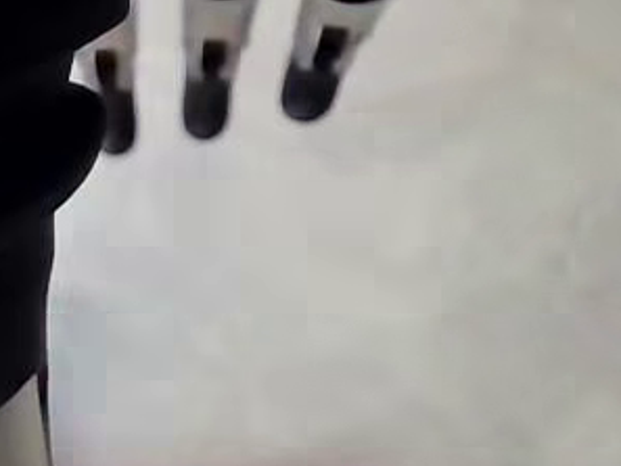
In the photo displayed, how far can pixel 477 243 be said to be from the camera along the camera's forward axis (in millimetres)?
327

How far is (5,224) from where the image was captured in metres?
0.059

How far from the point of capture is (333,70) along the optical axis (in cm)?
14.9

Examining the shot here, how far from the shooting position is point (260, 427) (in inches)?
12.66

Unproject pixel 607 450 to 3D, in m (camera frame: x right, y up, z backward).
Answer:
(0.150, -0.113, -0.394)

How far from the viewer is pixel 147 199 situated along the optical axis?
26.7 centimetres

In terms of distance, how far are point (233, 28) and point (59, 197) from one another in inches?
3.07

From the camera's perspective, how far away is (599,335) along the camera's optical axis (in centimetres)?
36.7

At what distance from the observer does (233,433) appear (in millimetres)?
318

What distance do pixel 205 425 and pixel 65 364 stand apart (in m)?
0.075

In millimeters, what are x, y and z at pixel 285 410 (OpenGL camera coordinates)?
(-14, -86, -323)

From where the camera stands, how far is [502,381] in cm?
35.8

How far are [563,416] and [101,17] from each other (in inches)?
14.46

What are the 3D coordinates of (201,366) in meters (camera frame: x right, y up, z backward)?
(-0.052, -0.063, -0.301)

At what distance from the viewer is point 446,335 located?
0.338 meters
